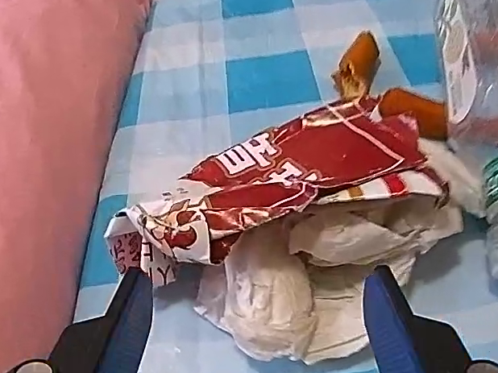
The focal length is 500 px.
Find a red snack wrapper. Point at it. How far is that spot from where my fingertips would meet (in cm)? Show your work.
Where the fingertips would meet: pixel (253, 283), depth: about 13.1 cm
Red snack wrapper: pixel (336, 155), depth: about 21.7 cm
Ahead = object depth - fingertip depth = 21.7 - 13.1 = 8.6 cm
Right of the fingertips: about 3.6 cm
Down from the fingertips: about -3.4 cm
Straight-line distance = sqrt(ahead^2 + right^2 + down^2) = sqrt(8.6^2 + 3.6^2 + (-3.4)^2) = 9.9 cm
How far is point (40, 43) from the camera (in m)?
0.321
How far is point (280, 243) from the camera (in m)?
0.199
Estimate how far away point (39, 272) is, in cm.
21.4
